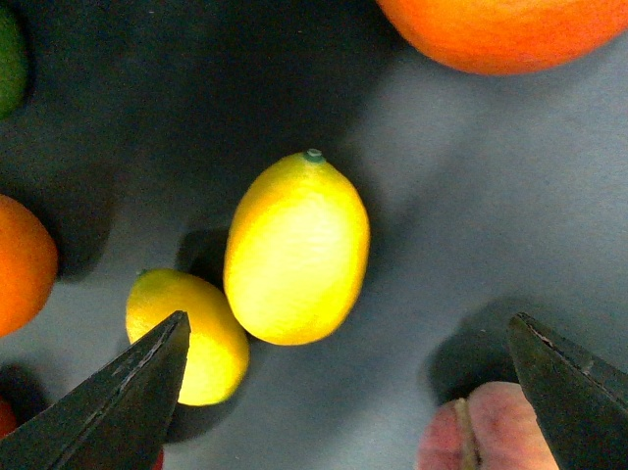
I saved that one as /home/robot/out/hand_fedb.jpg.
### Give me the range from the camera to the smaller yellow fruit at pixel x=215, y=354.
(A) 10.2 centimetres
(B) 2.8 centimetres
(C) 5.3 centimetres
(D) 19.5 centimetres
(D) 19.5 centimetres

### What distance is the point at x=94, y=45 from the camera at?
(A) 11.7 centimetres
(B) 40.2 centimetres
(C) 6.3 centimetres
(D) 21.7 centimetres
(D) 21.7 centimetres

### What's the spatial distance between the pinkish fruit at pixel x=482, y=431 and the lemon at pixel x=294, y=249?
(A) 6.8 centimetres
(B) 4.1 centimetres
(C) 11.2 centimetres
(C) 11.2 centimetres

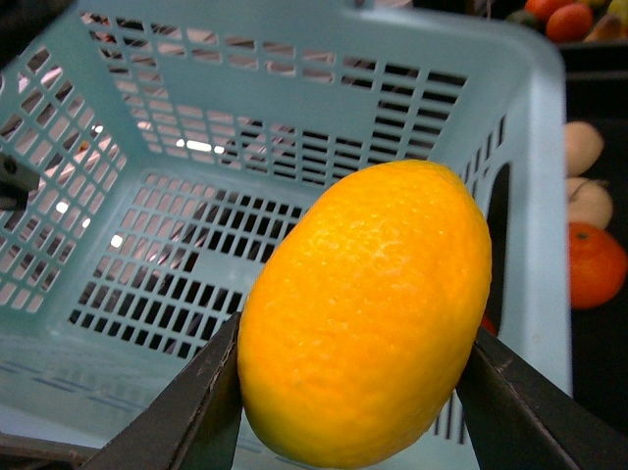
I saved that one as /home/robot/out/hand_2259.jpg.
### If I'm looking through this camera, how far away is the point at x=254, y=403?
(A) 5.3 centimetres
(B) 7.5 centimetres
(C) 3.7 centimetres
(B) 7.5 centimetres

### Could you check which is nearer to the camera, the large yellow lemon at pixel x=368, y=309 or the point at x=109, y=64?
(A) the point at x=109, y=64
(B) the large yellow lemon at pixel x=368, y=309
(B) the large yellow lemon at pixel x=368, y=309

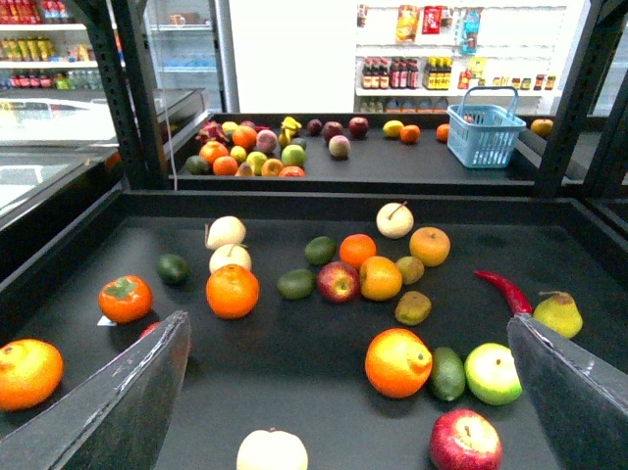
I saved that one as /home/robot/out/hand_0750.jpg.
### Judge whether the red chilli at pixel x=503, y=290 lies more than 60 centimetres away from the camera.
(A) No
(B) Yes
(B) Yes

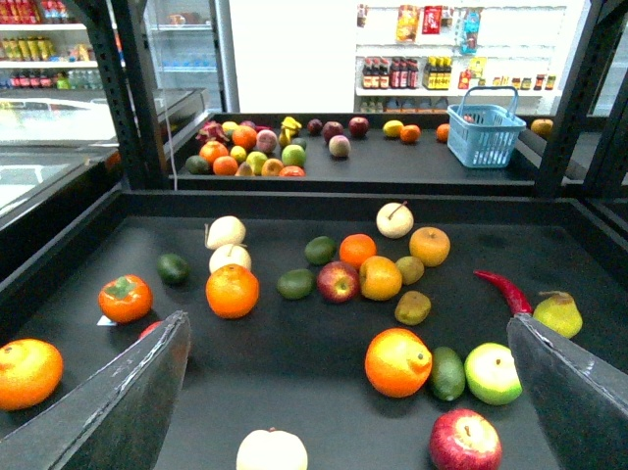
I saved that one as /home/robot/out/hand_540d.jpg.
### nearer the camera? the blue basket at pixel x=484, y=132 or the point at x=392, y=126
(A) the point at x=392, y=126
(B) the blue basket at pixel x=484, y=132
(B) the blue basket at pixel x=484, y=132

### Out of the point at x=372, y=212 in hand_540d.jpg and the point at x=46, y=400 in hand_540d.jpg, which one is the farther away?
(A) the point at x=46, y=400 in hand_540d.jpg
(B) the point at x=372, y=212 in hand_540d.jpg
(B) the point at x=372, y=212 in hand_540d.jpg

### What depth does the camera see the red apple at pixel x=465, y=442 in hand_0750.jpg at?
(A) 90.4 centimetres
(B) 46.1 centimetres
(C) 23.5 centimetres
(B) 46.1 centimetres

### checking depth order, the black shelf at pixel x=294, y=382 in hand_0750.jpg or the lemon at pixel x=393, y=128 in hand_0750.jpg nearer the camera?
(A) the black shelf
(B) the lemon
(A) the black shelf

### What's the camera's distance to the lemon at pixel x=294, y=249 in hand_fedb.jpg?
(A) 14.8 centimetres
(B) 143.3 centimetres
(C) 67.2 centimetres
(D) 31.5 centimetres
(A) 14.8 centimetres

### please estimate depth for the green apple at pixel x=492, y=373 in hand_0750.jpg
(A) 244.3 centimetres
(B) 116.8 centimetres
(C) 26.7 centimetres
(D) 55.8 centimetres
(D) 55.8 centimetres

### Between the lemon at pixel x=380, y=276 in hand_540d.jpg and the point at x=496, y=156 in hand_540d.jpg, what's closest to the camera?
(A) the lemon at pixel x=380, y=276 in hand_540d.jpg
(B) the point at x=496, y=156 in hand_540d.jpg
(A) the lemon at pixel x=380, y=276 in hand_540d.jpg

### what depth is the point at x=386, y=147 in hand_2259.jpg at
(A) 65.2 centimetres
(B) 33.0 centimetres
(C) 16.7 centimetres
(B) 33.0 centimetres

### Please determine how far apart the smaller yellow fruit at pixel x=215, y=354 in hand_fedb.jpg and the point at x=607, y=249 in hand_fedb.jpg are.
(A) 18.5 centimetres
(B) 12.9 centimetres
(A) 18.5 centimetres

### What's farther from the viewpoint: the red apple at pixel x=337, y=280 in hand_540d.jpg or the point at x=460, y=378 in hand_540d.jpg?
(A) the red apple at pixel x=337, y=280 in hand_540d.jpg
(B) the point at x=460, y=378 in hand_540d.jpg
(A) the red apple at pixel x=337, y=280 in hand_540d.jpg

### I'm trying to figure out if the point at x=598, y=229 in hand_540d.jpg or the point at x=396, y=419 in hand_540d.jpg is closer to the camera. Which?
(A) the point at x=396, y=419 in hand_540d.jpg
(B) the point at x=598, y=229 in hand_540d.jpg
(A) the point at x=396, y=419 in hand_540d.jpg

